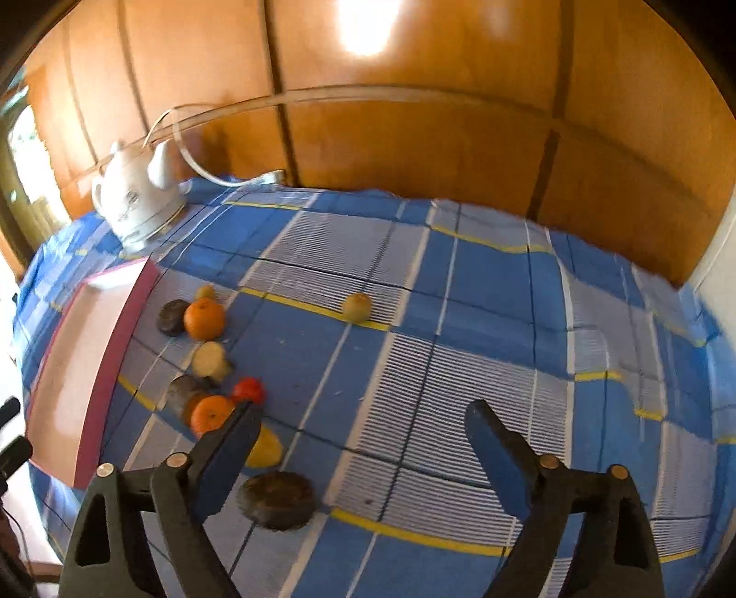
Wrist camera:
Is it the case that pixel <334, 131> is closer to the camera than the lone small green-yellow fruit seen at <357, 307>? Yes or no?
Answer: no
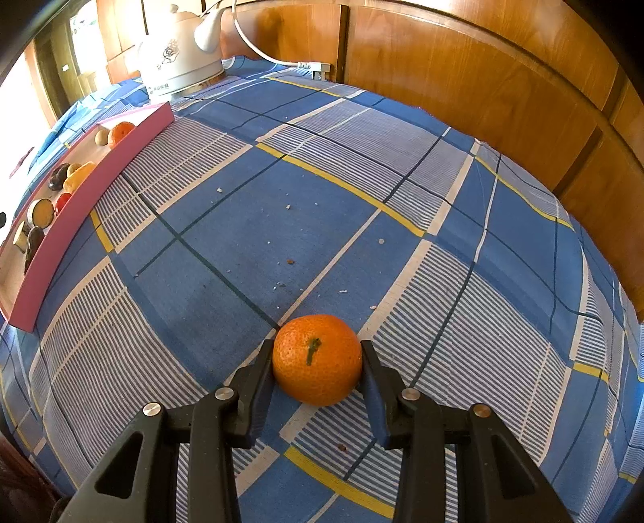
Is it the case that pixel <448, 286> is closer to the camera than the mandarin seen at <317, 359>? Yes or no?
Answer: no
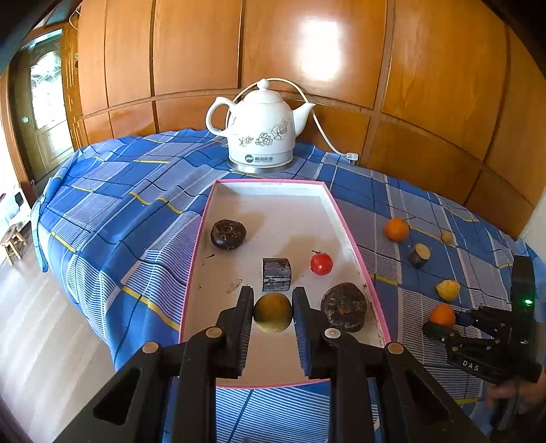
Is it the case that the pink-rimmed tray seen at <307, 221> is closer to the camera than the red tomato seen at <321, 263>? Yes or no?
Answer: no
